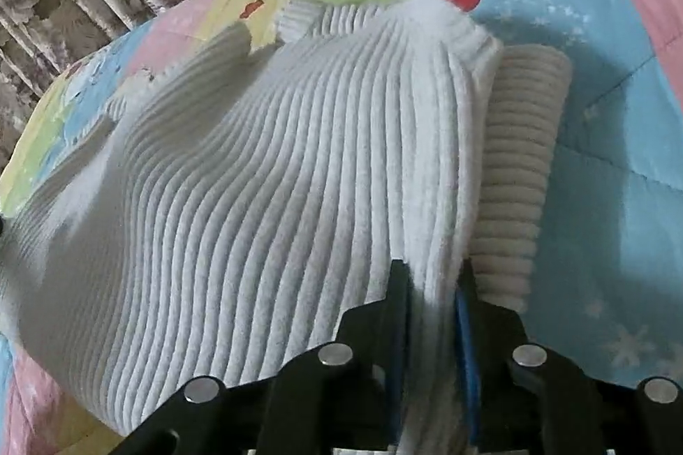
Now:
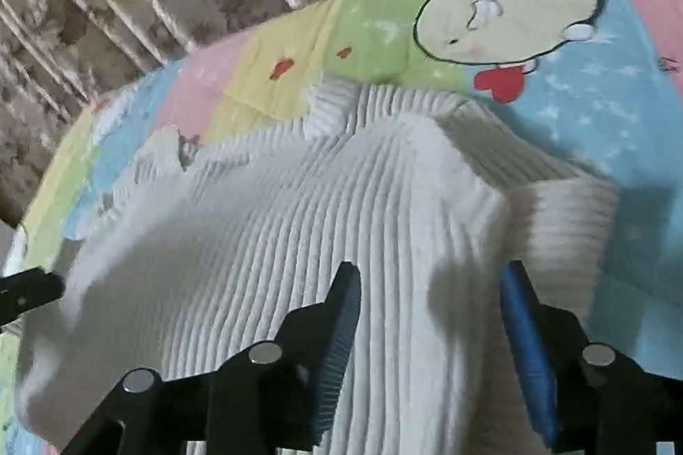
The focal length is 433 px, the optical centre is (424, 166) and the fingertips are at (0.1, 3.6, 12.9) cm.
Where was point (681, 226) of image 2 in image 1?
[637, 104]
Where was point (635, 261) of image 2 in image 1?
[594, 135]
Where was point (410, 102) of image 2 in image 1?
[373, 13]
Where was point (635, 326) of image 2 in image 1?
[596, 191]
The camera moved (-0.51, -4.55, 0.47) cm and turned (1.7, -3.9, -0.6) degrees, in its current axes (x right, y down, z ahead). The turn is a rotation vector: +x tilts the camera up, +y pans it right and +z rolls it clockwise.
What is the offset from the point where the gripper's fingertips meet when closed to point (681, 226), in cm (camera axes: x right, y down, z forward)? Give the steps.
Same point in image 1: (637, 104)
Lens distortion: too large to triangulate
Estimated depth ≈ 15.5 cm
Right of the camera ≈ 10.6 cm
Down from the camera ≈ 2.5 cm
Offset = (right, down, depth) - fingertips = (10.6, 2.5, 15.5) - (0.1, 3.6, 12.9) = (10.5, -1.1, 2.6) cm
Would closing now pinch that exact spot? no
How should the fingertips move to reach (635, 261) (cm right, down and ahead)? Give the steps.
Same point in image 1: (594, 135)
Lens distortion: too large to triangulate
Estimated depth ≈ 15.5 cm
Right of the camera ≈ 8.4 cm
Down from the camera ≈ 3.8 cm
Offset = (right, down, depth) - fingertips = (8.4, 3.8, 15.5) - (0.1, 3.6, 12.9) = (8.3, 0.2, 2.6) cm
Would closing now pinch that exact spot? no
